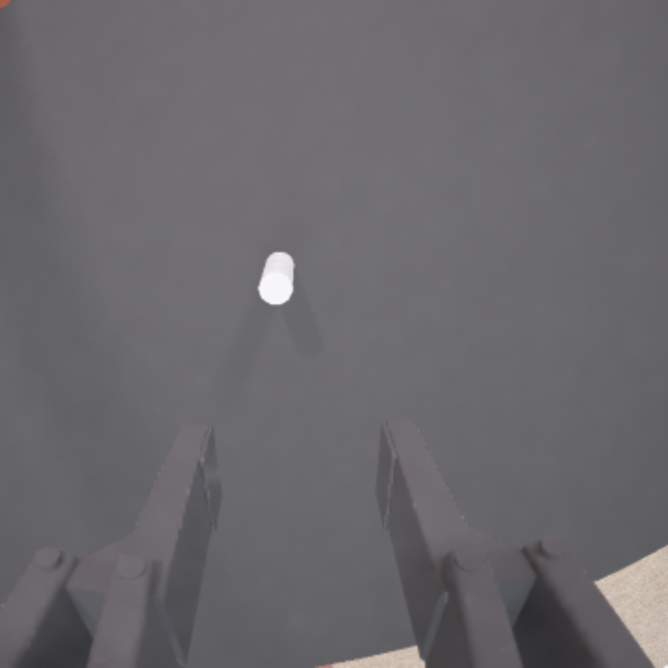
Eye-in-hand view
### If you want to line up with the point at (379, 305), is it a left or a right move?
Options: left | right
right

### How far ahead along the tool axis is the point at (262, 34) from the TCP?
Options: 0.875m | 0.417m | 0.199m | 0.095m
0.199m

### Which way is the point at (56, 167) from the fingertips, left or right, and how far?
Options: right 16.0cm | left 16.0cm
left 16.0cm

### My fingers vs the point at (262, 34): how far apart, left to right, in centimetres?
Left 1.9cm

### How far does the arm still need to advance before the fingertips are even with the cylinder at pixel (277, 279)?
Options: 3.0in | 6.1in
6.1in

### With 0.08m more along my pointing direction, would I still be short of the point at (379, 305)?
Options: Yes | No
Yes

